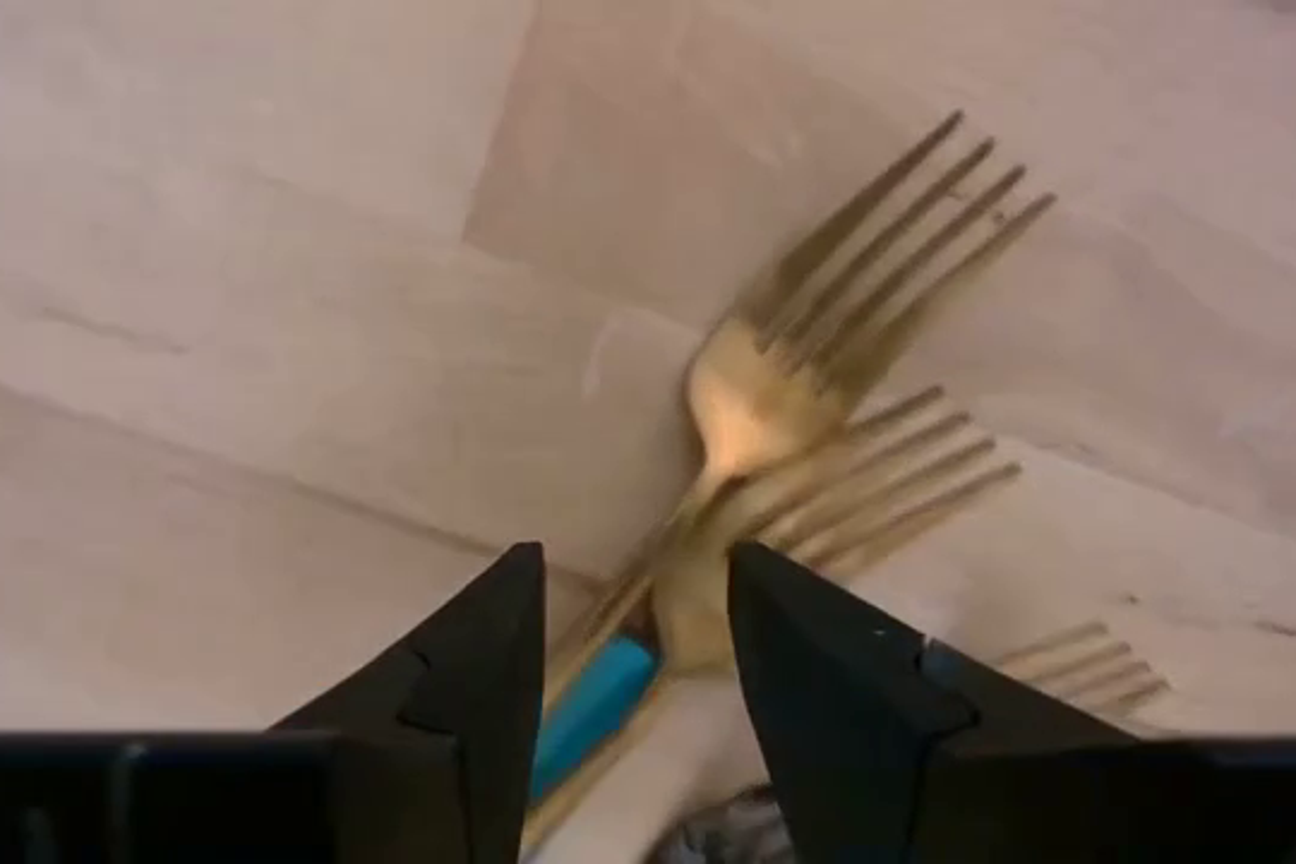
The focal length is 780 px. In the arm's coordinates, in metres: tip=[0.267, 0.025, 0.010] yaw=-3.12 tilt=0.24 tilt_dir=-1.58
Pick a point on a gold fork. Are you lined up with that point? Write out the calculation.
Gold fork: at (802, 349)
Going straight down, the gripper lands at: (636, 530)
Error right in the image ≈ 0.027 m
Error up in the image ≈ 0.029 m
Image right, in the arm's axes = (cos(yaw), sin(yaw)) = (cos(-3.12), sin(-3.12)) = (-1.000, -0.022)
Image up, in the arm's axes = (-sin(yaw), cos(yaw)) = (0.022, -1.000)
Move = error right × image right + error up × image up = 0.027 × (-1.000, -0.022) + 0.029 × (0.022, -1.000) = (-0.026, -0.030) m
New position = tip + move = (0.267, 0.025) + (-0.026, -0.030) = (0.241, -0.005) m
Length of the move = √((-0.026)² + (-0.030)²) = 0.040 m
Lined up (within 0.02 m)? 0.040 ≥ 0.02, so no
